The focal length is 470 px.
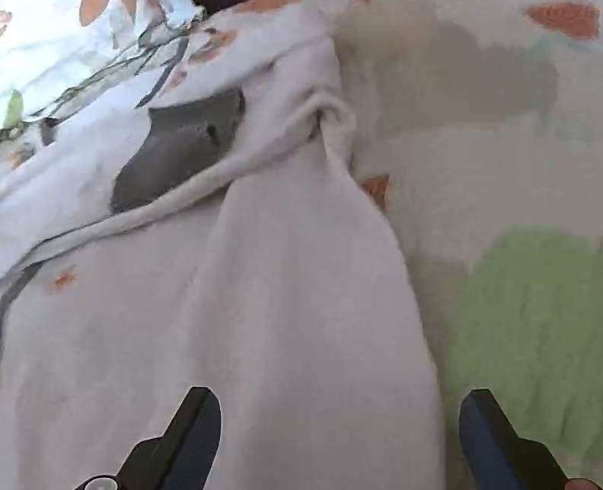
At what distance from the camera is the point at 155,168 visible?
243 mm

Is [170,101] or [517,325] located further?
[170,101]

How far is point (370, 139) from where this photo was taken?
23.7cm

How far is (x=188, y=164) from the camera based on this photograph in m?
0.23

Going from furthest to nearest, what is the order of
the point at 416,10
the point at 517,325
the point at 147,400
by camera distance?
the point at 416,10
the point at 147,400
the point at 517,325

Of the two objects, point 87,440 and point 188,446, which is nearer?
point 188,446

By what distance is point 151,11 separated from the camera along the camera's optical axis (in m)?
0.46

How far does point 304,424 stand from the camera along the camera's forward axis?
0.14m

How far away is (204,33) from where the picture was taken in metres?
0.43

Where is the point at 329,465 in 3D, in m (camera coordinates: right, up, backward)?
(0.007, -0.064, -0.126)

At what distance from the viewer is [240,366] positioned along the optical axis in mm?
155

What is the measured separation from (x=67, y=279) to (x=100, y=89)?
29.6 centimetres

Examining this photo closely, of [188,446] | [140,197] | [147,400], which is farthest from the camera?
[140,197]

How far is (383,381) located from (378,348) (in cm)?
1.2

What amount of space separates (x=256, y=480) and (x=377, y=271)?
0.275 feet

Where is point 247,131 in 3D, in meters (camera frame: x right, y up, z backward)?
(-0.027, 0.055, -0.224)

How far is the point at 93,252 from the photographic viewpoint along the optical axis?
235 mm

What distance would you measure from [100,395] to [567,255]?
186mm

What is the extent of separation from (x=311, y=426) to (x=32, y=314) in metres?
0.17

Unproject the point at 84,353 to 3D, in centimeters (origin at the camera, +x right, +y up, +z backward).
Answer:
(-9.5, -4.6, -18.5)

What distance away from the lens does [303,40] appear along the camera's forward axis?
258 mm

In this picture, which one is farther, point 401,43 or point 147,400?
point 401,43

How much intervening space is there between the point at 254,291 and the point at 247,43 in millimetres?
180
